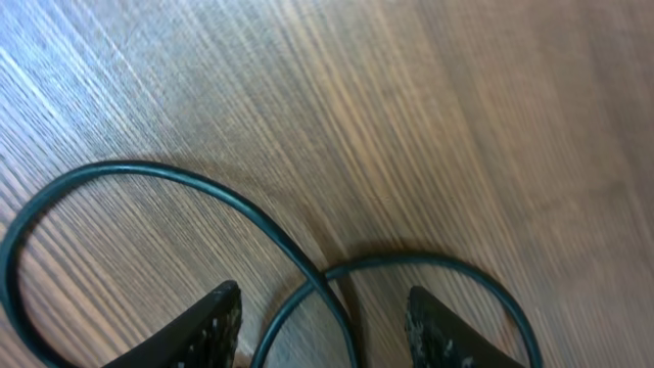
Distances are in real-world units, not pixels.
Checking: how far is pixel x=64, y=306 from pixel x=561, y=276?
231 mm
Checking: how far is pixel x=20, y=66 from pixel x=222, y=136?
78 mm
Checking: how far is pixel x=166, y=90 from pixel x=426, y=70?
101 mm
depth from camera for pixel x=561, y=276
153 mm
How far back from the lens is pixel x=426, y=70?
127 mm
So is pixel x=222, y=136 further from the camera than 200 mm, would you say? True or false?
False
